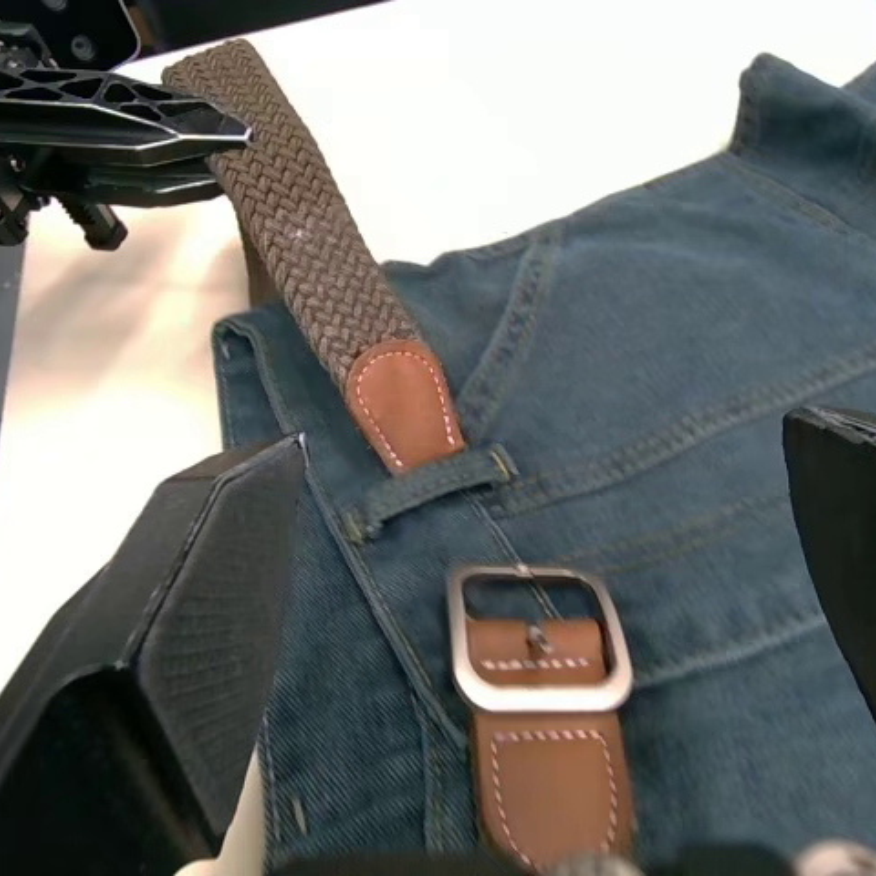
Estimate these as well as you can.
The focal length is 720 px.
the silver buckle depth (from camera): 16.2 centimetres
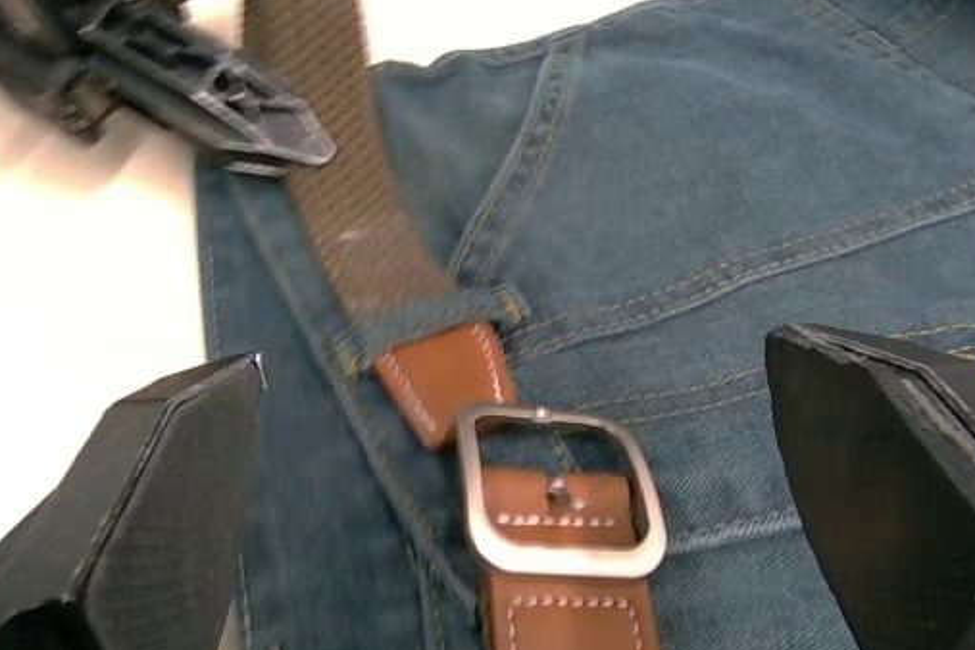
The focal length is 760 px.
the belt depth (from camera): 15.0 centimetres
